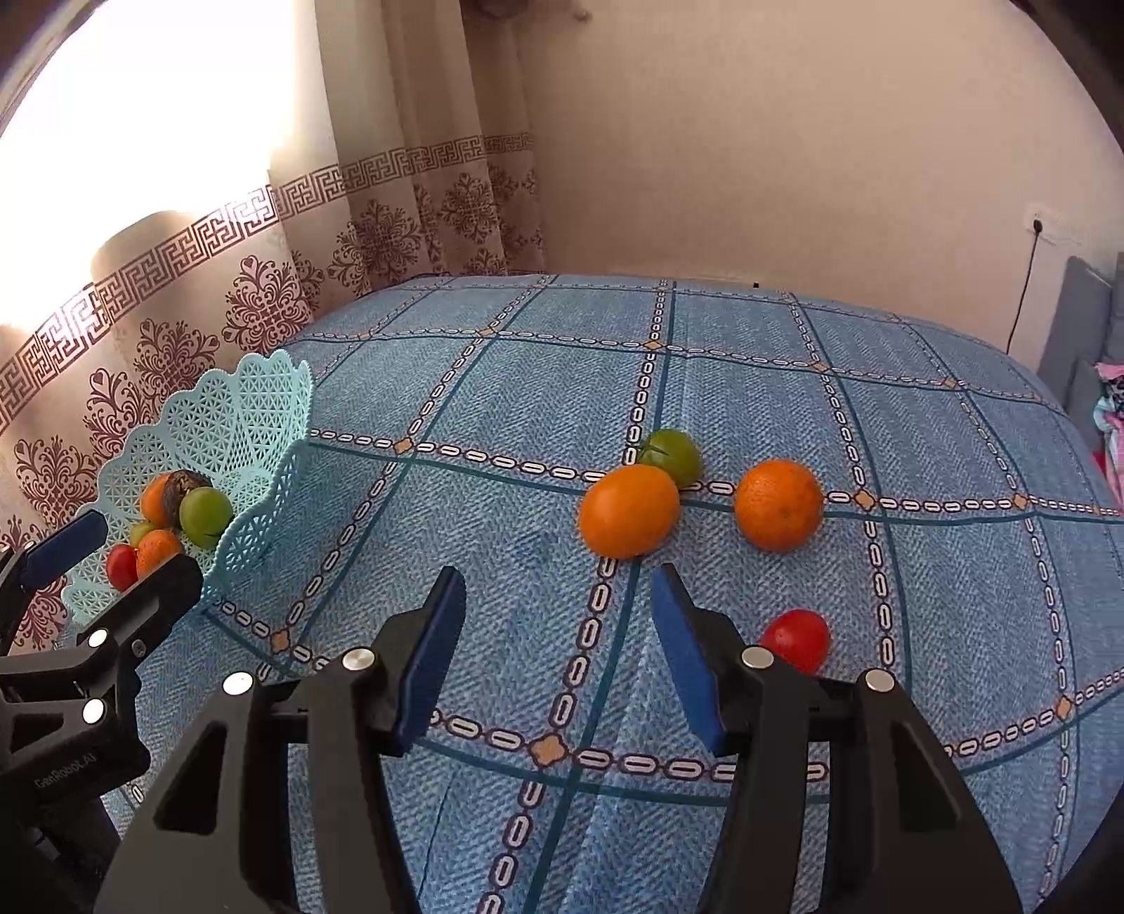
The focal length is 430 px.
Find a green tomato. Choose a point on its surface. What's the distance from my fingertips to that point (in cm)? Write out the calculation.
Where the fingertips would meet: pixel (561, 583), depth ≈ 12.9 cm
Green tomato: pixel (669, 448), depth ≈ 19.0 cm
Ahead = object depth - fingertip depth = 19.0 - 12.9 = 6.1 cm
Right of the fingertips ≈ 4.9 cm
Down from the fingertips ≈ -4.3 cm
Total distance = √(ahead² + right² + down²) = √(6.1² + 4.9² + (-4.3)²) = 8.9 cm
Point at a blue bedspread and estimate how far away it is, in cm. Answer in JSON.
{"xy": [598, 813], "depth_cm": 10.6}
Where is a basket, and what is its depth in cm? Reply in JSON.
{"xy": [236, 427], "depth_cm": 25.0}
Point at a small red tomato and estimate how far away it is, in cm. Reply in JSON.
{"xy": [798, 636], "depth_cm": 12.3}
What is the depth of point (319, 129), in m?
0.361
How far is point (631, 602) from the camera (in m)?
0.164
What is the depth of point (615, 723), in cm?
13.0
